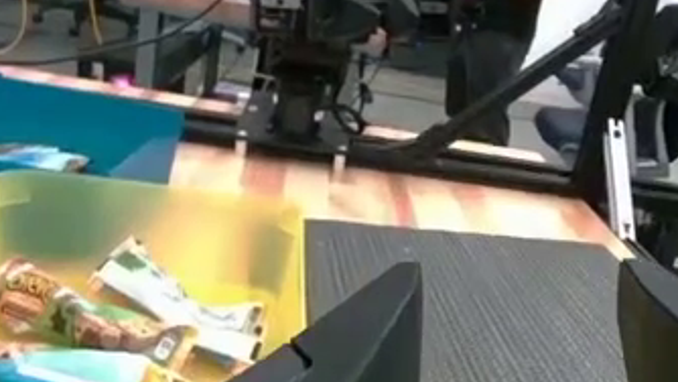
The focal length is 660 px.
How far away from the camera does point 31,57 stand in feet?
12.132

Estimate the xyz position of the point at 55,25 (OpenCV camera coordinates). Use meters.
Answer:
(-1.603, -0.961, 4.148)

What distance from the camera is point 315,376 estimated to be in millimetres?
68

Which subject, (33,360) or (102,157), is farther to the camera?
(102,157)

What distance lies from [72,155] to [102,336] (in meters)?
0.258

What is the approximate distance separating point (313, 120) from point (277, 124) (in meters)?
0.041

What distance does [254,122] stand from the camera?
781 mm

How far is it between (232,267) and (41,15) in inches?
166.01

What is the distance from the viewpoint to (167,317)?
1.351 ft

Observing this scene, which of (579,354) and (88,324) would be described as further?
(579,354)

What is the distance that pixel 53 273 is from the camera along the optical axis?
1.539ft

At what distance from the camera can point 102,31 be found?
3.790 m

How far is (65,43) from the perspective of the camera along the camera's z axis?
12.909 ft

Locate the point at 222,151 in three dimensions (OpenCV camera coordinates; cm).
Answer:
(-12.2, -4.3, 74.9)

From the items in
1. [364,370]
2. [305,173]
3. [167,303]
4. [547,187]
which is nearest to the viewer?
[364,370]

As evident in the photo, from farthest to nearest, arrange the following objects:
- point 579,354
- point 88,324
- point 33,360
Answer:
point 579,354 → point 88,324 → point 33,360

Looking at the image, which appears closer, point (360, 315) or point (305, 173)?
point (360, 315)

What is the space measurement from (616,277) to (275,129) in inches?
15.90

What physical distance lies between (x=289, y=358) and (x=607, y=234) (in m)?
0.685

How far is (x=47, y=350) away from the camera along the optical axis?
349mm

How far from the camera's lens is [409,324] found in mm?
89

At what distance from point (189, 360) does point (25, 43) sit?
3.912 meters

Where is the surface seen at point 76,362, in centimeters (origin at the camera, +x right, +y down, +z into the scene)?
(-12.3, 8.2, 34.4)
